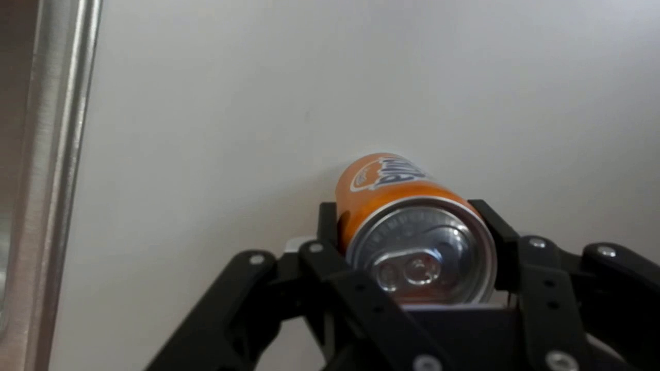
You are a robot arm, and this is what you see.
pixel (400, 164) depth estimate: 18.8 cm
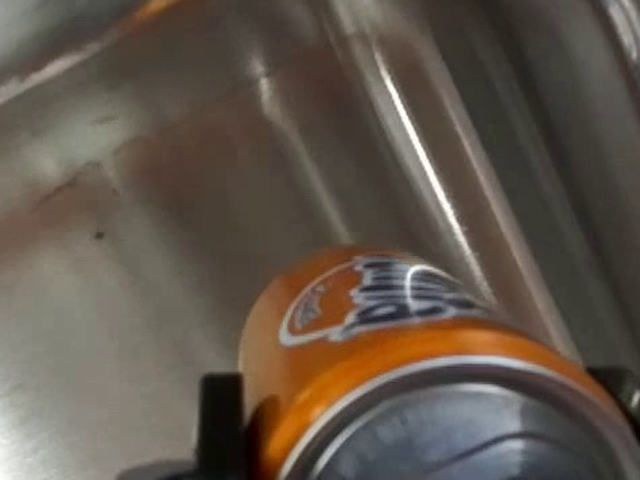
pixel (313, 35) depth estimate: 29.7 cm
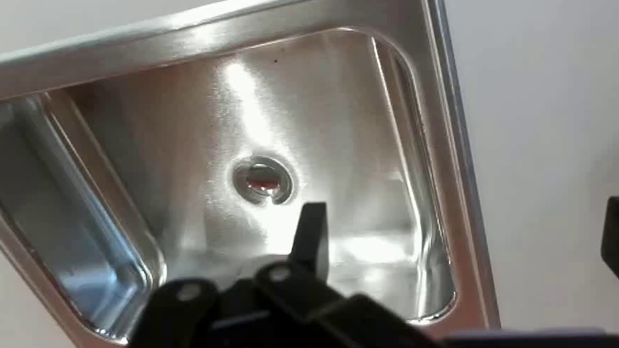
pixel (359, 330) depth estimate: 9.0 cm
